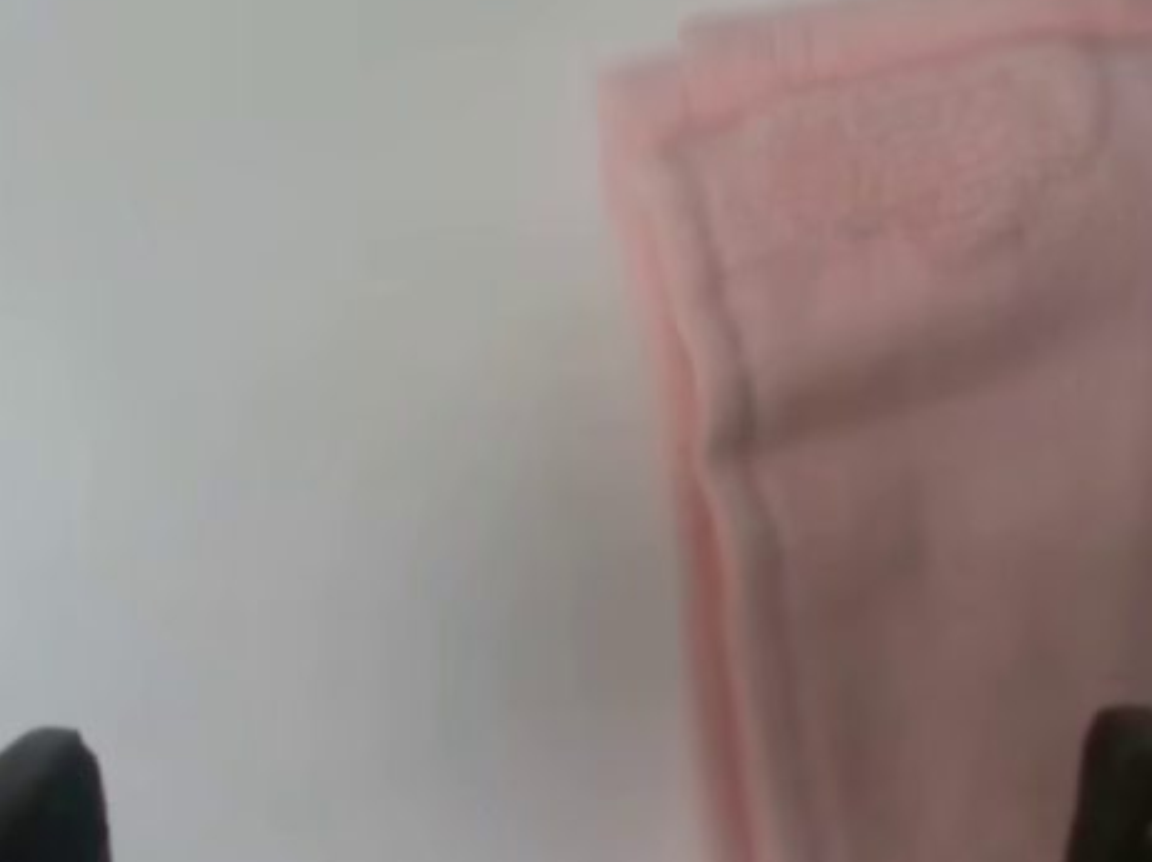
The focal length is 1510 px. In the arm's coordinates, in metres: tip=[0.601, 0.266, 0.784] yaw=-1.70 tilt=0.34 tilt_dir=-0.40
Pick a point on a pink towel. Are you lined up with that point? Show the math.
Pink towel: at (975, 248)
Where the gripper would land: (521, 646)
Error right in the picture ≈ 0.051 m
Error up in the picture ≈ 0.044 m
Picture right, in the arm's axes = (cos(yaw), sin(yaw)) = (cos(-1.70), sin(-1.70)) = (-0.129, -0.992)
Picture up, in the arm's axes = (-sin(yaw), cos(yaw)) = (0.992, -0.129)
Move = error right * picture right + error up * picture up = 0.051 * (-0.129, -0.992) + 0.044 * (0.992, -0.129) = (0.037, -0.056) m
Goal = tip + move = (0.601, 0.266) + (0.037, -0.056) = (0.638, 0.210) m
Length of the move = sqrt(0.037^2 + (-0.056)^2) = 0.067 m
Lined up (within 0.02 m)? 0.067 >= 0.02, so no
